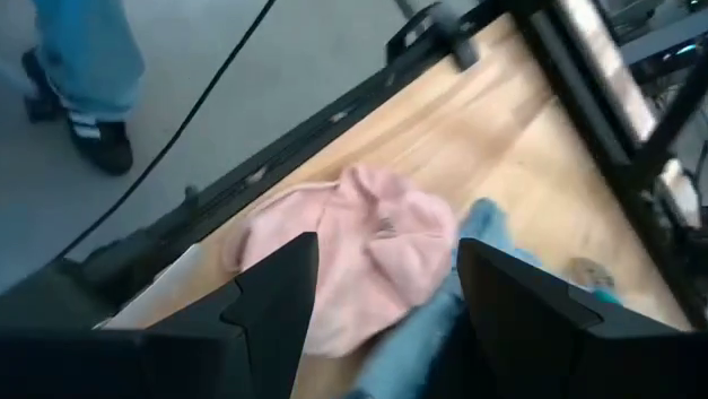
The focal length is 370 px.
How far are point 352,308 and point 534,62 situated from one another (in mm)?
302

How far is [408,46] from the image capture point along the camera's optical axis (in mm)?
275

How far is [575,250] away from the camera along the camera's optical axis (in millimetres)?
330

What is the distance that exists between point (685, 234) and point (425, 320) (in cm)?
38.4

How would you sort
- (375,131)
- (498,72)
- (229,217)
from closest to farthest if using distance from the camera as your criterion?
(229,217)
(375,131)
(498,72)

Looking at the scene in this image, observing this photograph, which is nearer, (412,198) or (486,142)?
(412,198)

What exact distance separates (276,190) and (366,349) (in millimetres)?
103

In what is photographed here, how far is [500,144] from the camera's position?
304mm

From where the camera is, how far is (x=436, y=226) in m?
0.220

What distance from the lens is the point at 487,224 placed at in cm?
23.4

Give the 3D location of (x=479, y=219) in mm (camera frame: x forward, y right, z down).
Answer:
(242, 83, 13)

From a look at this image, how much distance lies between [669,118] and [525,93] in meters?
0.159

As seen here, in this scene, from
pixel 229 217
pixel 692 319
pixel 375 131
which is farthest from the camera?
pixel 692 319

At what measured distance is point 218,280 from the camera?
17.4cm

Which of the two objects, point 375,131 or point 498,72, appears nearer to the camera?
point 375,131

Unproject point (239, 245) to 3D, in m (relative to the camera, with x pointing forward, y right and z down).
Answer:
(0.183, -0.057, 0.023)

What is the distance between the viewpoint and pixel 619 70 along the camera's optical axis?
39.3cm

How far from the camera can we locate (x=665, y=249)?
1.274 ft

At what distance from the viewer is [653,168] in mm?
359

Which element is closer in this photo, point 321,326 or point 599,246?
point 321,326

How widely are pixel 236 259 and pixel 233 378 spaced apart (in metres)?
0.134

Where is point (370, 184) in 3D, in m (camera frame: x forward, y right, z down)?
(0.219, 0.010, -0.009)

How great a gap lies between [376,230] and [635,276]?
324 millimetres
